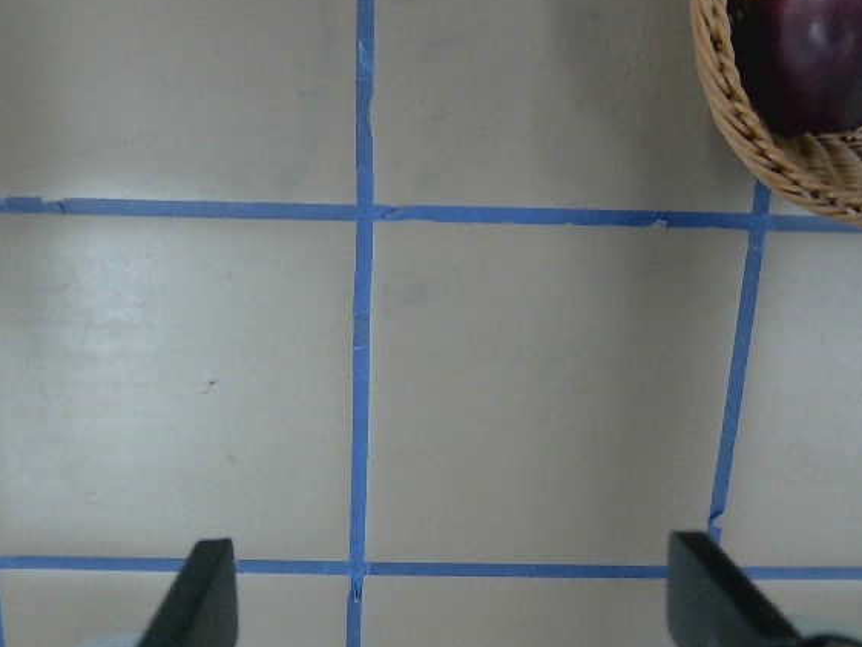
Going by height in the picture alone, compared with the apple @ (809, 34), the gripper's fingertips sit lower.
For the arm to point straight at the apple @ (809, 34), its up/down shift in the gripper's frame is 16.3 cm up.
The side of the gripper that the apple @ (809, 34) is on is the right.
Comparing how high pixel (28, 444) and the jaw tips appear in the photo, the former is higher.
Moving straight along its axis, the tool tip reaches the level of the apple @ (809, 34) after 19.2 cm.
